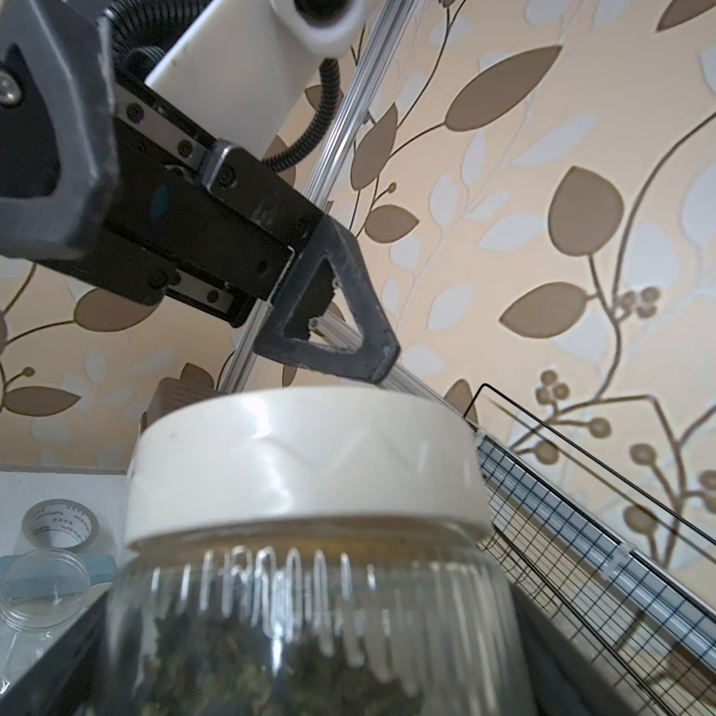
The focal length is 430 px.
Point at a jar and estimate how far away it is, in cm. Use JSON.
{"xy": [250, 611], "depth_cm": 6.4}
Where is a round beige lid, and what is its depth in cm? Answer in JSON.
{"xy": [297, 452], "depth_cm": 7.0}
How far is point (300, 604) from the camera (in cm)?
6.3
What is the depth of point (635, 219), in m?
0.43
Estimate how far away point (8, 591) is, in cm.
47.5
